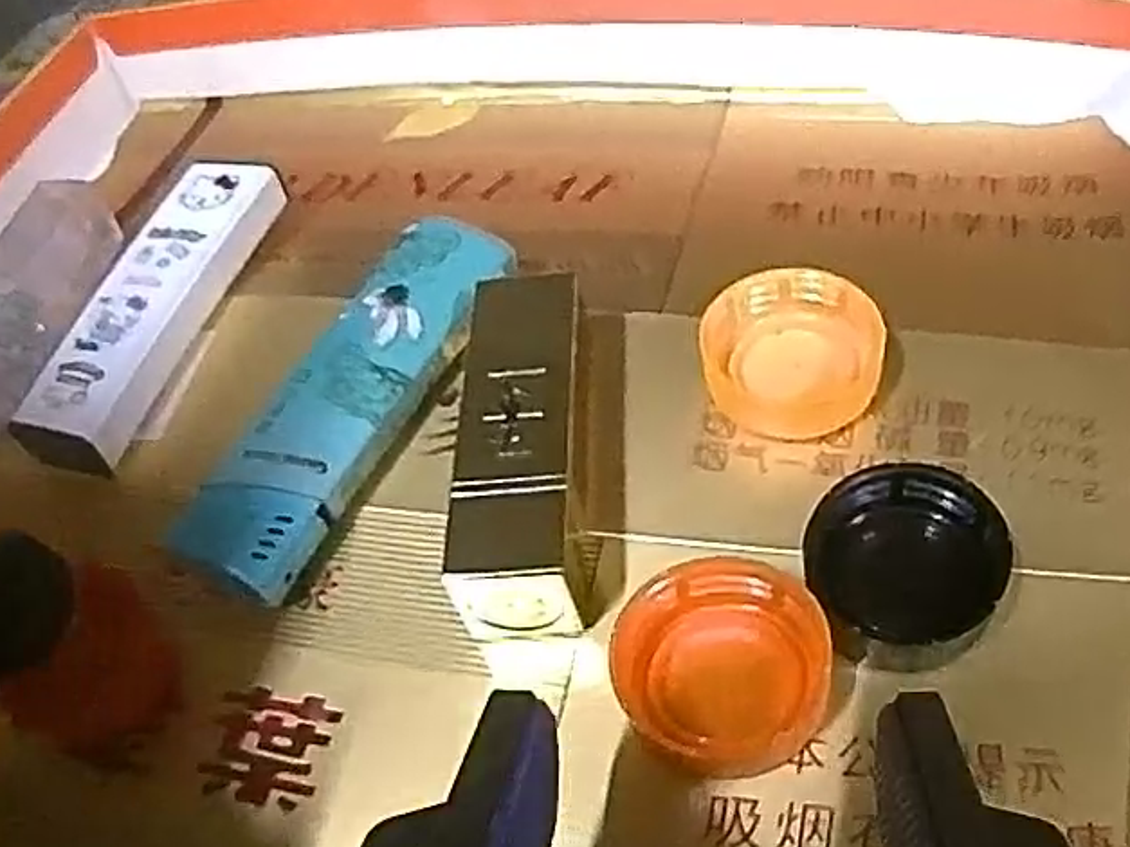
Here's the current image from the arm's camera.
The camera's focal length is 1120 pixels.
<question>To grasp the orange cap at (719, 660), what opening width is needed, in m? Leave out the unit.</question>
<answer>0.031</answer>
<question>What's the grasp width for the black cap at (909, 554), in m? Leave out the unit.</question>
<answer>0.030</answer>
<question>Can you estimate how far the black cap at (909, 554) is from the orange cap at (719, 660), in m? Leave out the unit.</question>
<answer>0.031</answer>
